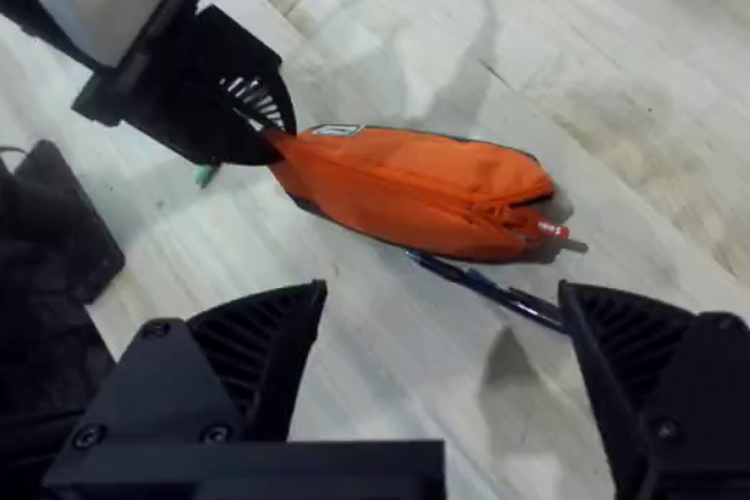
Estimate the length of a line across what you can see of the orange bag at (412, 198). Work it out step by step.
True span ~ 8.2 cm
Endpoints: (405, 246), (424, 133)
Span in the image = sqrt((424 - 405)**2 + (246 - 133)**2) = 115 px
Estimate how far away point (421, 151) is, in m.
0.348
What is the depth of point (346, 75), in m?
0.474
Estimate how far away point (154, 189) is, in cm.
53.3
